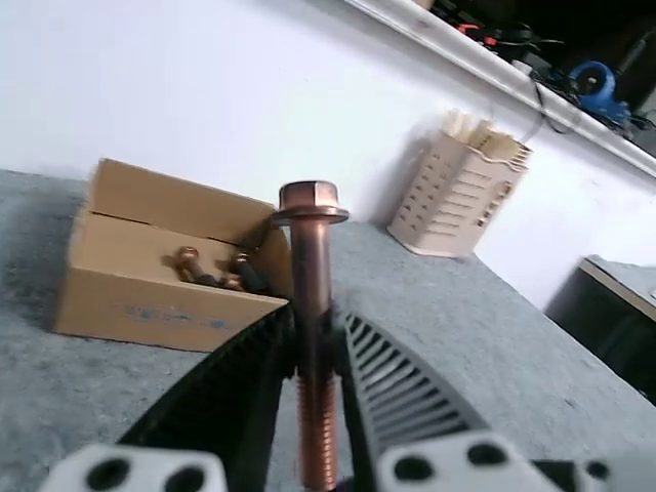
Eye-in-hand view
1. Which is closer to the camera if you compare the beige slatted holder at (x=456, y=195) and the box at (x=112, y=296)?
[A] the box
[B] the beige slatted holder
A
2. How far away does the copper bolt at (x=313, y=319) sit from the point where this was shot?
[A] 5.5 cm
[B] 11.6 cm
[C] 2.6 cm
B
3. Please estimate the real-world length of the beige slatted holder at (x=456, y=195), taking its longest visible dimension.
[A] 20.3 cm
[B] 10.3 cm
A
